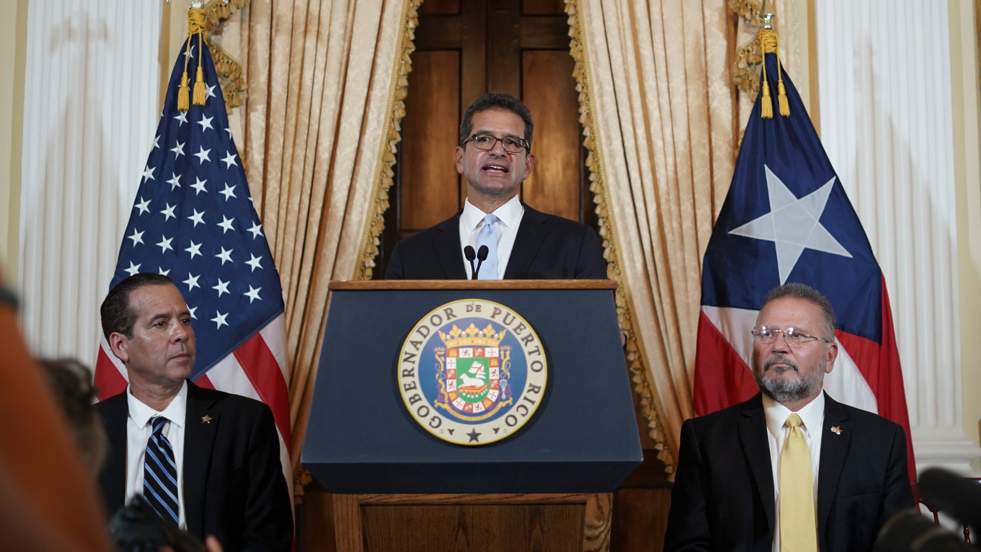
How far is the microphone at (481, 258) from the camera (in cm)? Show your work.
Edges: (472, 246), (472, 279)
Physical size across the view ≈ 8.3 cm
Size in pixels = 279 − 246 = 33 px
Focal length ≈ 890 px
Depth = focal length × physical size ÷ size in pixels = 890 × 8.3 ÷ 33 = 223.8 cm
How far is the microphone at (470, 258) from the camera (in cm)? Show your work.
Edges: (465, 246), (475, 277)
Physical size across the view ≈ 8.3 cm
Size in pixels = √((475 − 465)² + (277 − 246)²) = 33 px
Depth = focal length × physical size ÷ size in pixels = 890 × 8.3 ÷ 33 = 223.8 cm
